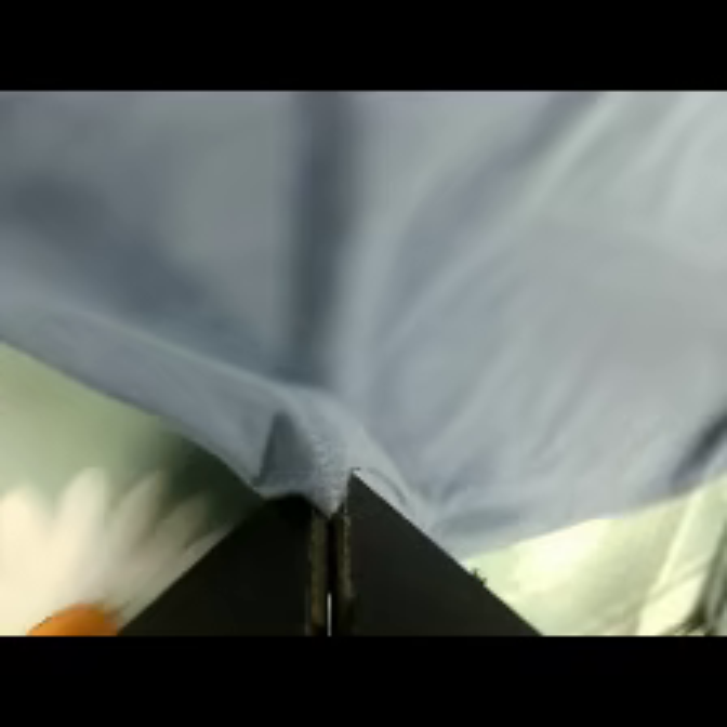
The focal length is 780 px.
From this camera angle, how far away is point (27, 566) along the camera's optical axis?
209 mm

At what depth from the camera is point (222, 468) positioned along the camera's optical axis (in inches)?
9.65

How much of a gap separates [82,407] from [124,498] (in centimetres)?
3.4

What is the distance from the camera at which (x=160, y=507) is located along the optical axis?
23.3cm

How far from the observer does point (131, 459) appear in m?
0.220

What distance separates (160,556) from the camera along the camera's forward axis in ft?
0.789

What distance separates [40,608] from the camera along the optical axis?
0.215m

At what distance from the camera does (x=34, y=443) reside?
0.649 feet

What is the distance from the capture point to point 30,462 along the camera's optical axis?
7.83 inches

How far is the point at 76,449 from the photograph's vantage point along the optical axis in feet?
0.678

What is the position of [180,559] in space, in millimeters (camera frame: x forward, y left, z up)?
(247, 50, -58)

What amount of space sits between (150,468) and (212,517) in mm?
33

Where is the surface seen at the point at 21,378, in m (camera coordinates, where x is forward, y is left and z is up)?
(0.190, 0.077, 0.000)

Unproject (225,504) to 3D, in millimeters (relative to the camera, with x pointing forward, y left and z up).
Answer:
(251, 36, -41)
